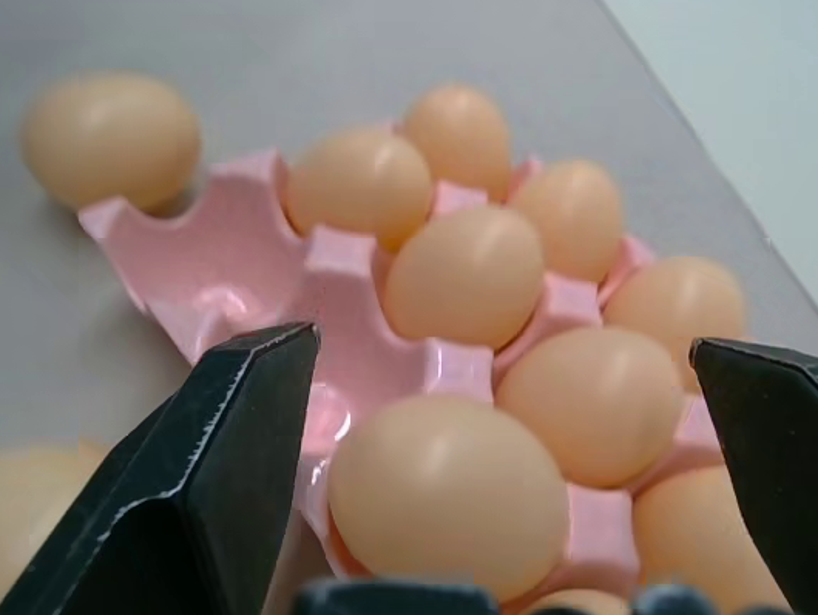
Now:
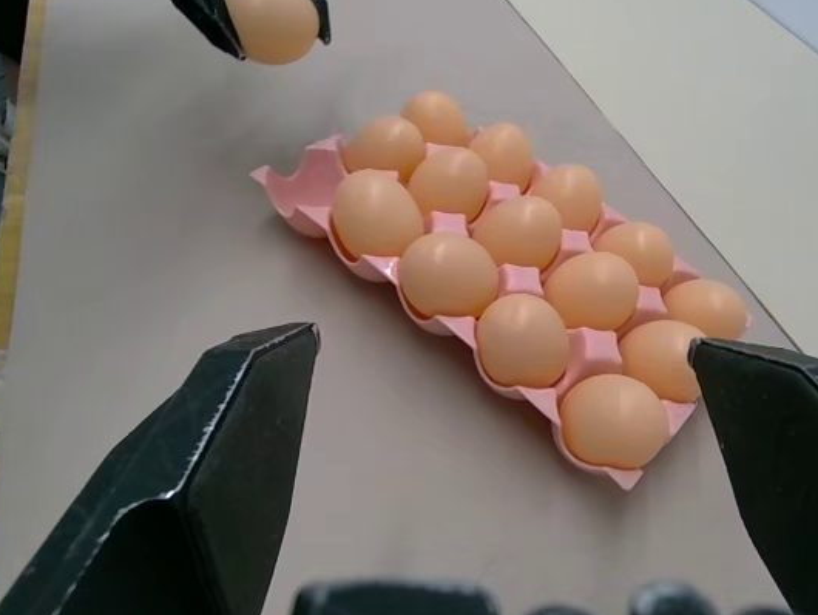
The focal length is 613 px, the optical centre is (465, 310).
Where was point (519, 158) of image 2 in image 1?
[601, 228]
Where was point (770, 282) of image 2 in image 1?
out of view
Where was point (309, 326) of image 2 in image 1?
on the gripper
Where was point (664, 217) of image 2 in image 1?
[802, 330]
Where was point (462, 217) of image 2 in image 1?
[490, 347]
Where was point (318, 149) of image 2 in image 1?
[236, 174]
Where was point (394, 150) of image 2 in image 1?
[377, 190]
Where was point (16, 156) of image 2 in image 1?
out of view
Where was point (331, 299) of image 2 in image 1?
hidden
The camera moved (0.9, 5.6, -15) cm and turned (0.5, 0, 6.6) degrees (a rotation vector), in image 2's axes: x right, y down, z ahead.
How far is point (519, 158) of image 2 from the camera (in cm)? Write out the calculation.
Match in image 1: (601, 228)
Lens distortion: small
With the camera's turn undone = (601, 228) rotated by (-0.5, 0, -6.6) degrees = (591, 218)
Parallax in x = 591 − 519 = 72 px
Pixels from centre = 591 − 465 = 126 px
Depth = (focal length × move right − pixels from centre × move ahead) ÷ parallax = (613 × 0.9 − 126 × (-15)) ÷ 72 = (551.7 − (-1890)) ÷ 72 = 2441.7 ÷ 72 = 33.9 cm
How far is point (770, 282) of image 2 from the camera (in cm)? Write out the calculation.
Match in image 1: out of view, so can't triangulate
Depth by eye ≈ 38.1 cm
